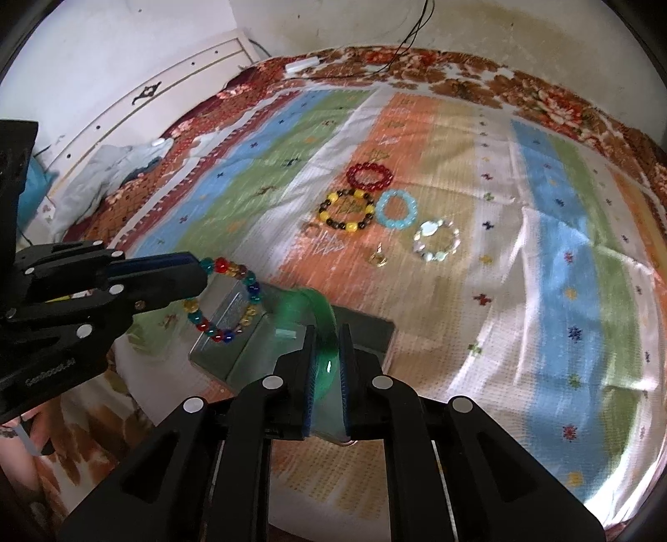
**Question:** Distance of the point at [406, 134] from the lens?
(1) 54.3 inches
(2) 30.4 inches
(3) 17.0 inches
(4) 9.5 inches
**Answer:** 3

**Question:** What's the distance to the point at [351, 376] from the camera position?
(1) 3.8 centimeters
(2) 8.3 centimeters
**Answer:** 2

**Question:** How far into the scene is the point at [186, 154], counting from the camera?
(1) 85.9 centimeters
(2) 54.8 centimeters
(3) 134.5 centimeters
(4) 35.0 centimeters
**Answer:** 2

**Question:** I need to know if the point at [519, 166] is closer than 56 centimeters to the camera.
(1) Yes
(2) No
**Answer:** 1

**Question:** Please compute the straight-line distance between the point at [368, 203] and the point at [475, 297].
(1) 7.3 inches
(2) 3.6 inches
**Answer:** 1

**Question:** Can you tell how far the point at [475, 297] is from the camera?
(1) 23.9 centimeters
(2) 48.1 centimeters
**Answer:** 1

